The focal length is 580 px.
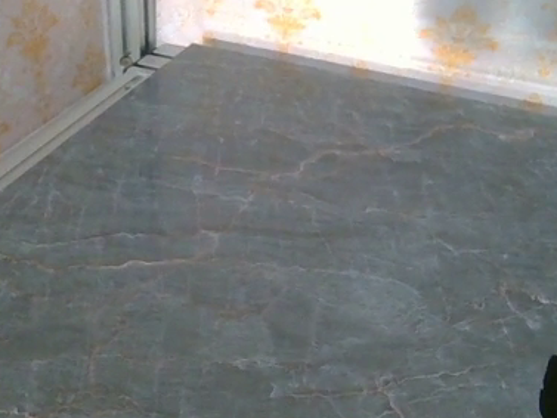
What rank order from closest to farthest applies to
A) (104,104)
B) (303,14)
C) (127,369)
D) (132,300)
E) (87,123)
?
(127,369)
(132,300)
(87,123)
(104,104)
(303,14)

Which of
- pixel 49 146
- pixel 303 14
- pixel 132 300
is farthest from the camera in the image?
pixel 303 14

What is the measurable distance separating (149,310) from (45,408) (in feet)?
0.195

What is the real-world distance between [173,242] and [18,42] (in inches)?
9.04

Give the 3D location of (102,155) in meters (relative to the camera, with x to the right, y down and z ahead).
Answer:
(-0.108, -0.033, 0.349)

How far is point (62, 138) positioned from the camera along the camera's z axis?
14.63 inches

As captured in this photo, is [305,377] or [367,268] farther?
[367,268]

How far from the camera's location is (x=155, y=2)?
526 millimetres

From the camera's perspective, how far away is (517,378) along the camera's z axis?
0.807 feet

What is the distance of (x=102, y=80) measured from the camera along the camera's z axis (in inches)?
21.02

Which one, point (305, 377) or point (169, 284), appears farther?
point (169, 284)

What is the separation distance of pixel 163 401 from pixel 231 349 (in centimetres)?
3.6

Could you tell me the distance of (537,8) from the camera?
1.445 ft

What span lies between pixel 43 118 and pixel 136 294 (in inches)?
10.41

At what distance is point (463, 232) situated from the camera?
32.2cm

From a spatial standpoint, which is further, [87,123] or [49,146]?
[87,123]

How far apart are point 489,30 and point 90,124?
1.029 ft

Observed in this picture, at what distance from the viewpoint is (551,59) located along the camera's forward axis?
0.457 meters

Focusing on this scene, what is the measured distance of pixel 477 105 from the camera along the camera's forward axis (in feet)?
1.486

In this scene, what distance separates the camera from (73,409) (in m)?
0.214

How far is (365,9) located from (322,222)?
24.0cm

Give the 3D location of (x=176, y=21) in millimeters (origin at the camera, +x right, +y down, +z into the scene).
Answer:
(-96, -177, 534)

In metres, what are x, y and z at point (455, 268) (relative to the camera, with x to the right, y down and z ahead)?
(0.088, 0.029, 0.297)
